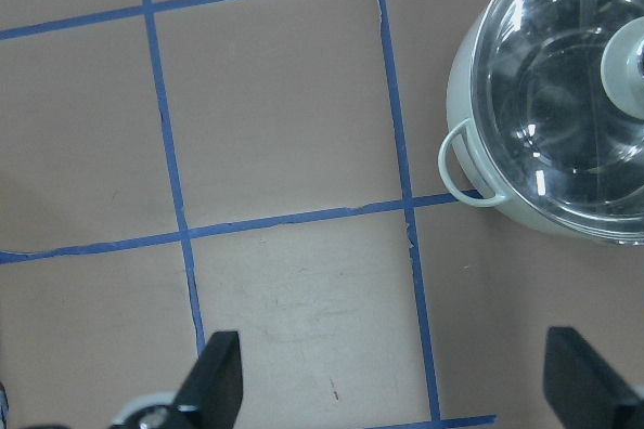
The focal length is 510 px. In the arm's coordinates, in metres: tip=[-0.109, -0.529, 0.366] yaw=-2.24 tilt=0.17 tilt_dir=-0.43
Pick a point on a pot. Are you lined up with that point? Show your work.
Pot: pixel (569, 102)
Going straight down, the gripper lands at: (390, 242)
Offset right in the image ~ 0.159 m
Offset up in the image ~ 0.127 m
Image right, in the arm's axes = (cos(yaw), sin(yaw)) = (cos(-2.24), sin(-2.24)) = (-0.620, -0.784)
Image up, in the arm's axes = (-sin(yaw), cos(yaw)) = (0.784, -0.620)
Move = offset right * image right + offset up * image up = 0.159 * (-0.620, -0.784) + 0.127 * (0.784, -0.620) = (0.001, -0.203) m
Goal = tip + move = (-0.109, -0.529) + (0.001, -0.203) = (-0.108, -0.732) m
Distance to move = sqrt(0.001**2 + (-0.203)**2) = 0.203 m
Lined up (within 0.02 m)? 0.203 >= 0.02, so no
